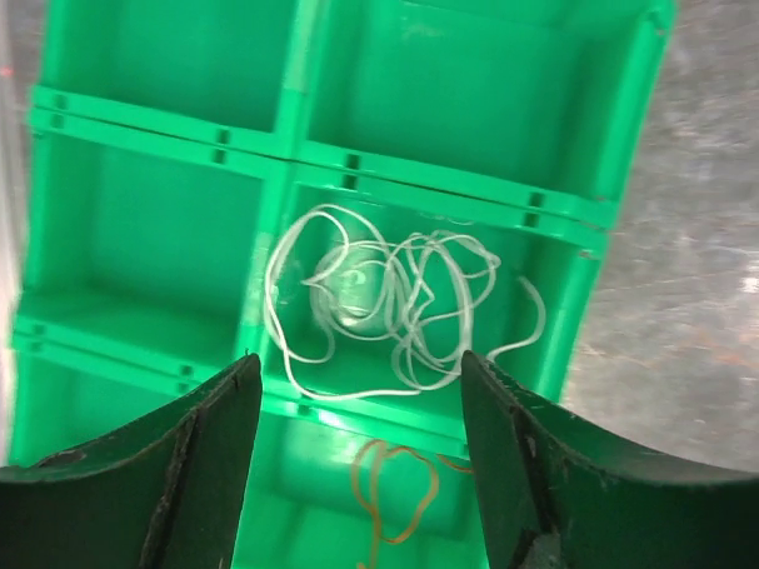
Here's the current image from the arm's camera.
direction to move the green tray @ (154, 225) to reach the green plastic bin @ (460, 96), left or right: right
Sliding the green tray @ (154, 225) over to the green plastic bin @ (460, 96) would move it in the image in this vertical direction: up.
